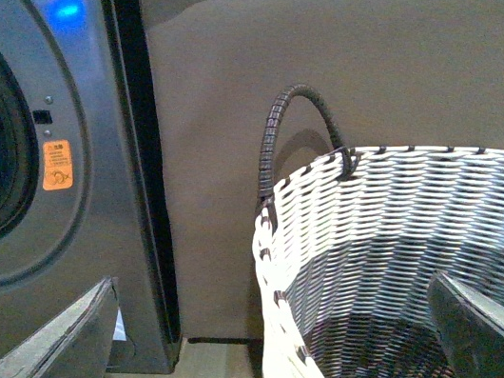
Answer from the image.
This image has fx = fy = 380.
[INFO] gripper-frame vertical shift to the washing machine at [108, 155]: down 10.0 cm
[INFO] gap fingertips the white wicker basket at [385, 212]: 39.8 cm
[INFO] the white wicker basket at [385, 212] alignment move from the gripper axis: right 17.6 cm, then down 17.5 cm
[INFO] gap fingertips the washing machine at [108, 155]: 35.7 cm
